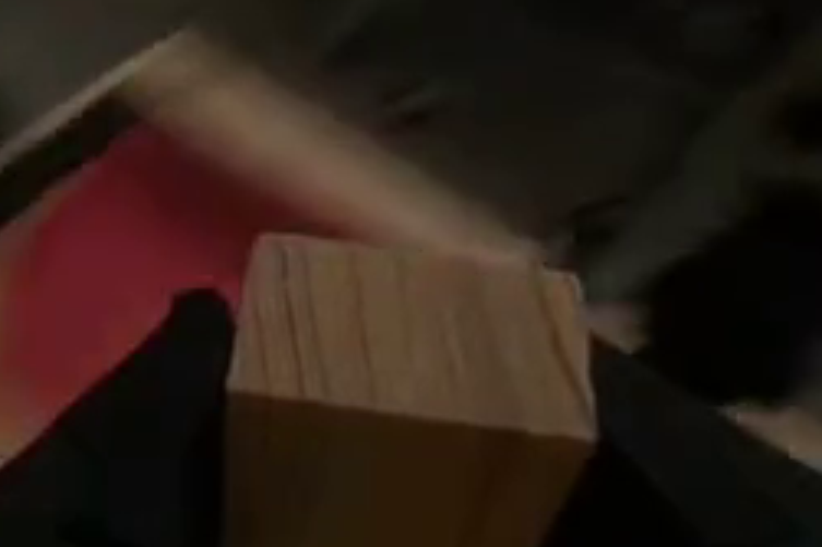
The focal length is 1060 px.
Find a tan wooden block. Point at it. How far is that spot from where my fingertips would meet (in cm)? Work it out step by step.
Where the fingertips would meet: pixel (370, 352), depth ≈ 11.0 cm
Tan wooden block: pixel (401, 453), depth ≈ 7.8 cm
Ahead = object depth - fingertip depth = 7.8 - 11.0 = -3.2 cm
Right of the fingertips ≈ -0.1 cm
Down from the fingertips ≈ 0.2 cm
Total distance = sqrt(ahead^2 + right^2 + down^2) = sqrt((-3.2)^2 + (-0.1)^2 + 0.2^2) = 3.2 cm
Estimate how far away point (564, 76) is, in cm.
304.5
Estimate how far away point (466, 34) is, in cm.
309.7
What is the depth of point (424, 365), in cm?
7.9
